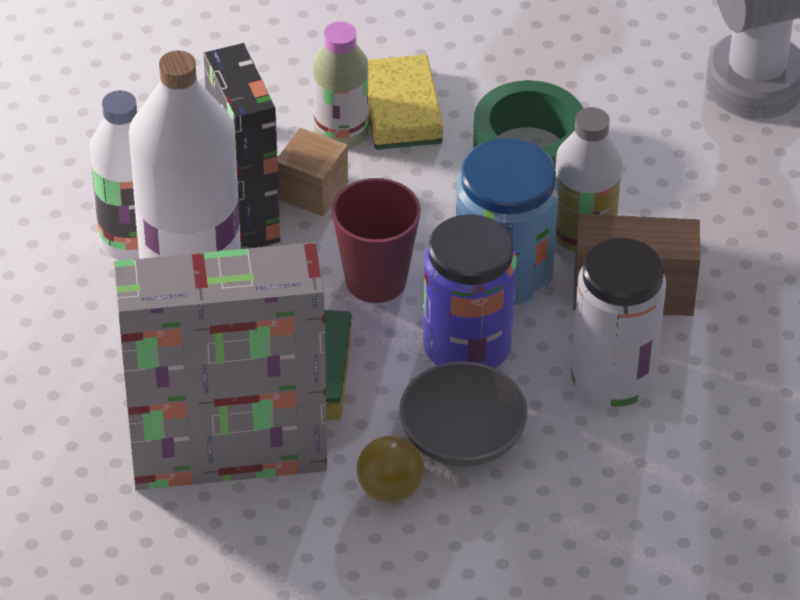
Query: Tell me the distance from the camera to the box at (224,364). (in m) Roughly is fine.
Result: 2.4m.
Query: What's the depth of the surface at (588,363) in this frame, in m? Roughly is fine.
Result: 2.5m.
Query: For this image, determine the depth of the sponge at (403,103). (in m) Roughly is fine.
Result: 2.8m.
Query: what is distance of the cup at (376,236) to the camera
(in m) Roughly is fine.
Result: 2.6m.
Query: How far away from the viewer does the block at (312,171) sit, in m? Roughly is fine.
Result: 2.7m.
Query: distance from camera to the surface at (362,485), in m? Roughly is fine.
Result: 2.4m.
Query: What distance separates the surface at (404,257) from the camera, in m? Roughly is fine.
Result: 2.6m.
